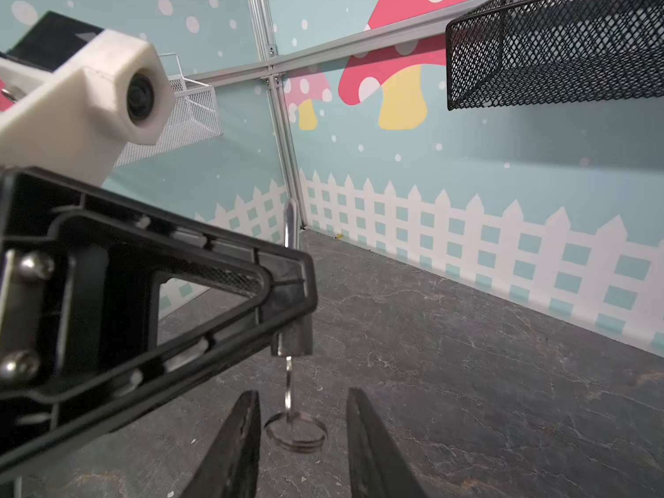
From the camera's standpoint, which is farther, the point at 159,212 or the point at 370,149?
the point at 370,149

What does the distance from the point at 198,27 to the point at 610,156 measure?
0.761 meters

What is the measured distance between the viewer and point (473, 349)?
0.484 meters

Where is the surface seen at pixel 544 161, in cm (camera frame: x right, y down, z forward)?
(31.3, -12.3, 47.5)

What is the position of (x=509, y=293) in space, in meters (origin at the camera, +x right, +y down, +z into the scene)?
(0.330, 0.078, 0.600)

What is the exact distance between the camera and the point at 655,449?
360mm

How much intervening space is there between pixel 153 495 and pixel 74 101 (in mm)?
445

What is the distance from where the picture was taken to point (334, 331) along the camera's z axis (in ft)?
1.788

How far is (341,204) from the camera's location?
0.812 m

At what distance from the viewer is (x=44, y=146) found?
0.302ft

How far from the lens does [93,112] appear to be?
0.104 meters

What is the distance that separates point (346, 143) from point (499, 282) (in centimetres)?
42.6

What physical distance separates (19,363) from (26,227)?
29 mm

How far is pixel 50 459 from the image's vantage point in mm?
56

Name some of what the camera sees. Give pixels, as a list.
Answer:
- key ring (295,432)

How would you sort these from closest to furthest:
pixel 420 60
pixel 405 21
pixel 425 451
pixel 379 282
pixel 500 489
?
pixel 500 489 → pixel 425 451 → pixel 405 21 → pixel 420 60 → pixel 379 282

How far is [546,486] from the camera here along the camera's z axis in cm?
33.9
